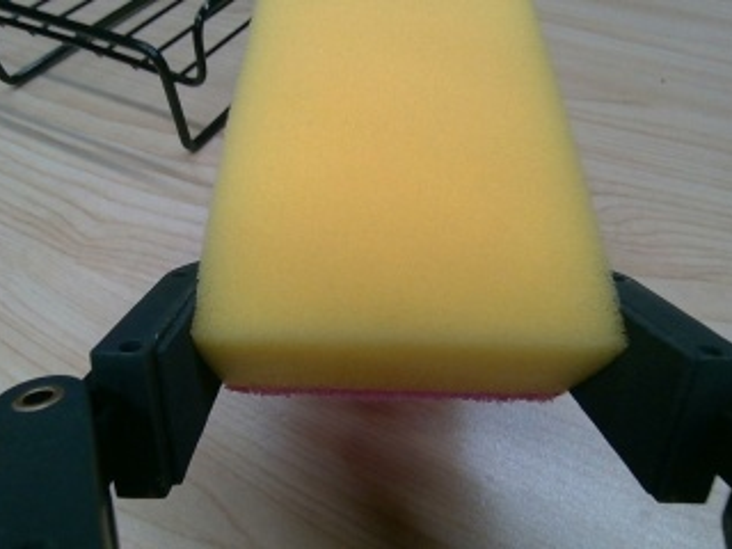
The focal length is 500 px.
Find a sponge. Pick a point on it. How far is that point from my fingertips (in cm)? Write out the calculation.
Where the fingertips would meet: at (388, 303), depth: about 11.2 cm
Sponge: at (406, 275), depth: about 7.7 cm
Ahead = object depth - fingertip depth = 7.7 - 11.2 = -3.5 cm
Right of the fingertips: about 0.0 cm
Down from the fingertips: about -0.6 cm
Distance = sqrt(ahead^2 + right^2 + down^2) = sqrt((-3.5)^2 + 0.0^2 + (-0.6)^2) = 3.6 cm
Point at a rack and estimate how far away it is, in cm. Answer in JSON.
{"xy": [88, 33], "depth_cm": 17.7}
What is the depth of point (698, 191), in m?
0.192
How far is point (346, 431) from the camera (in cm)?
13.5
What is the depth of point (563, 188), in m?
0.085
